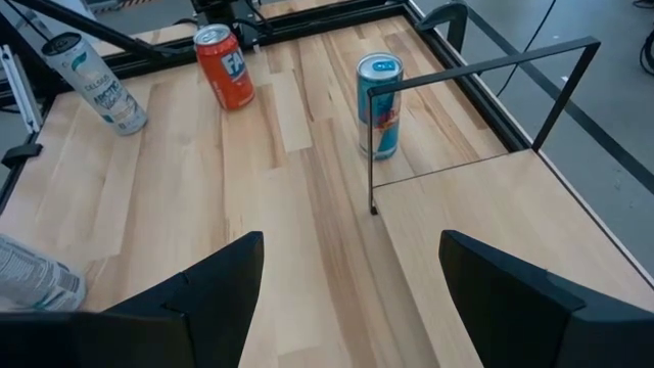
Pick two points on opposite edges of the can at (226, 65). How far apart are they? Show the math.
Physical size ≈ 6.4 cm
Opposite edges: (204, 73), (244, 59)
Size in the image = √((244 − 204)² + (73 − 59)²) = 42 px
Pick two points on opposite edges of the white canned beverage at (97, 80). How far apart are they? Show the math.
Physical size ≈ 5.5 cm
Opposite edges: (83, 95), (110, 69)
Size in the image = √((110 − 83)² + (95 − 69)²) = 37 px
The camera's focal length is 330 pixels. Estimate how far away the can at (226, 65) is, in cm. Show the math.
Distance from the camera = focal length × physical size ÷ size in the image = 330 × 6.4 ÷ 42 = 50.3 cm
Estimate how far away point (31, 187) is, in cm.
50.9
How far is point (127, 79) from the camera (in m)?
0.665
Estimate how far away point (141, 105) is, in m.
0.605
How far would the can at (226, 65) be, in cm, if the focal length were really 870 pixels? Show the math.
Distance from the camera = focal length × physical size ÷ size in the image = 870 × 6.4 ÷ 42 = 132.6 cm
